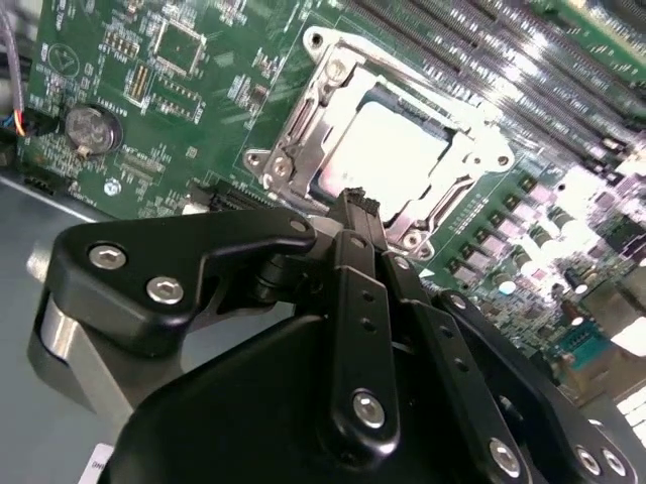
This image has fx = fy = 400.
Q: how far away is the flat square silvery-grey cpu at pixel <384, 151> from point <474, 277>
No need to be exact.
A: approx. 9 cm
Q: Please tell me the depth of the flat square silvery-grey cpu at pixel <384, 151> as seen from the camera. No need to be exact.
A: approx. 17 cm
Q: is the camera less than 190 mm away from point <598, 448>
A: yes
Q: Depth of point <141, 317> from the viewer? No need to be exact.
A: approx. 7 cm
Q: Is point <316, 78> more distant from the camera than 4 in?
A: yes
